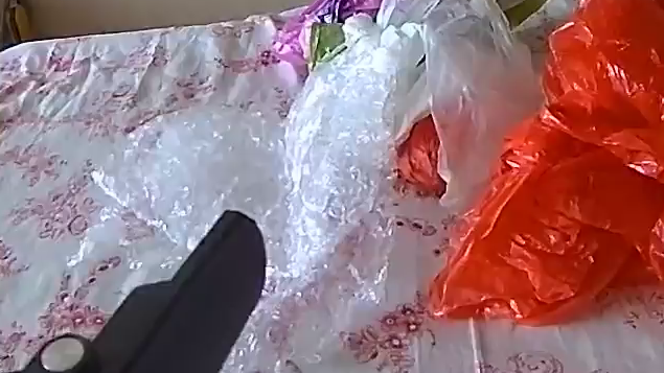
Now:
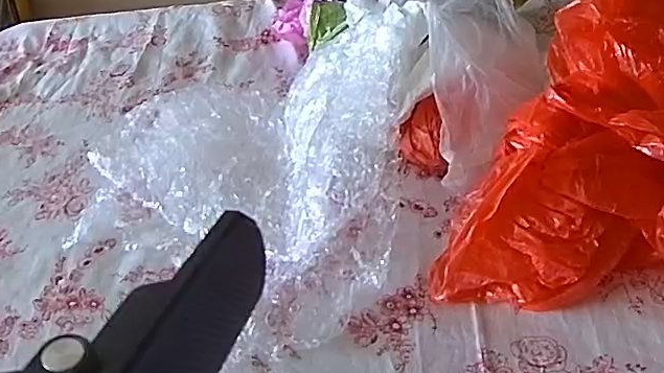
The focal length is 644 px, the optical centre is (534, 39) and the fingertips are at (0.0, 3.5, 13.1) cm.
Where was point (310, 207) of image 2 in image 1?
[307, 223]
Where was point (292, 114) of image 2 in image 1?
[292, 135]
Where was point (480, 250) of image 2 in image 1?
[477, 267]
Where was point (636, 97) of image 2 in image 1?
[629, 116]
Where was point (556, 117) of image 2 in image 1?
[551, 136]
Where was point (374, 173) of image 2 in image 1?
[370, 189]
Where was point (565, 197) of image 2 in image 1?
[560, 214]
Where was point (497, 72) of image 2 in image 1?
[493, 93]
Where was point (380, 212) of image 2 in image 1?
[375, 228]
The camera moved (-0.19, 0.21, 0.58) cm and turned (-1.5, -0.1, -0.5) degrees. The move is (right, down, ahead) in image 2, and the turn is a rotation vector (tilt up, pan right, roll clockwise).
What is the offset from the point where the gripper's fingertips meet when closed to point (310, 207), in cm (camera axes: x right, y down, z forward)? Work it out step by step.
Match in image 1: (307, 223)
Lens distortion: too large to triangulate
Depth by eye ≈ 27.8 cm
Right of the camera ≈ -10.4 cm
Down from the camera ≈ 7.7 cm
Offset = (right, down, depth) − fingertips = (-10.4, 7.7, 27.8) − (0.0, 3.5, 13.1) = (-10.4, 4.2, 14.7) cm
Would the fingertips close on that exact spot? no
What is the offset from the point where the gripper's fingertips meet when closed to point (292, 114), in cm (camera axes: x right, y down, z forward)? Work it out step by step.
Match in image 1: (292, 135)
Lens distortion: too large to triangulate
Depth by eye ≈ 32.7 cm
Right of the camera ≈ -13.0 cm
Down from the camera ≈ 4.0 cm
Offset = (right, down, depth) − fingertips = (-13.0, 4.0, 32.7) − (0.0, 3.5, 13.1) = (-13.0, 0.5, 19.6) cm
Would the fingertips close on that exact spot? no
